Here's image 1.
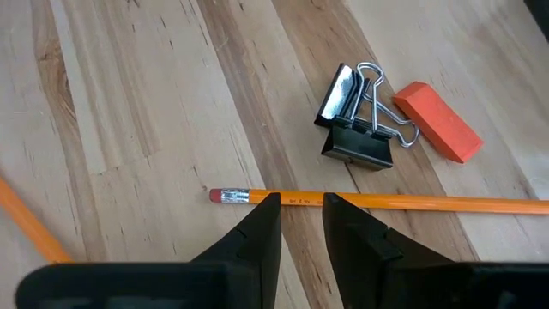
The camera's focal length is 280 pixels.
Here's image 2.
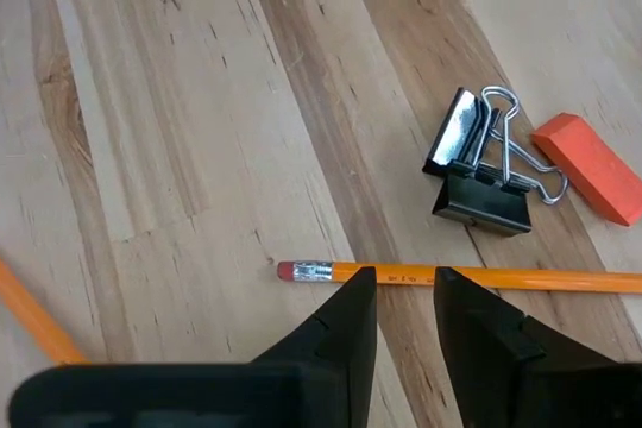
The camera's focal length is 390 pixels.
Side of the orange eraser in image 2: right.
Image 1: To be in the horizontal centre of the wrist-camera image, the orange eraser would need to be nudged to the left.
